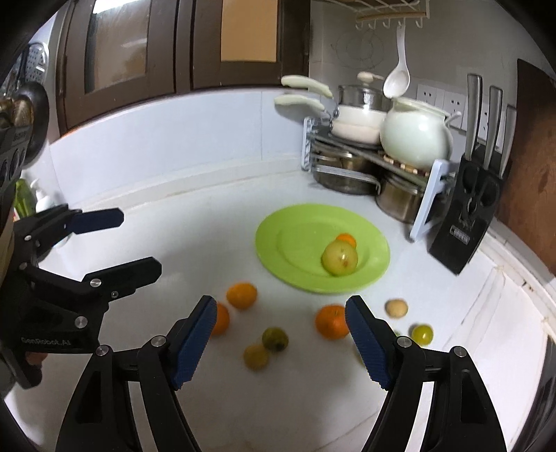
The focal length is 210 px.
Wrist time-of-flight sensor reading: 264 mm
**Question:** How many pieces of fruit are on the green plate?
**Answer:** Two

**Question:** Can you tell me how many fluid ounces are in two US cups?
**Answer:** 16 fluid ounces

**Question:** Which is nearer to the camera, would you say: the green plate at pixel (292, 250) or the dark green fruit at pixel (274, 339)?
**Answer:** The dark green fruit.

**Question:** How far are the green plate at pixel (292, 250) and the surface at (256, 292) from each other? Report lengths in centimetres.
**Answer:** 10.6 cm.

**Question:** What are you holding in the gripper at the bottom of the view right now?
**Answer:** The gripper isn't holding anything.

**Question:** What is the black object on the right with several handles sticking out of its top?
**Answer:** A knife block

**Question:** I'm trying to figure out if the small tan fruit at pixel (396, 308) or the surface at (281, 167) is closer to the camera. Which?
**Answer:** The small tan fruit at pixel (396, 308).

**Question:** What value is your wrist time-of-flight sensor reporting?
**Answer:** 264 mm

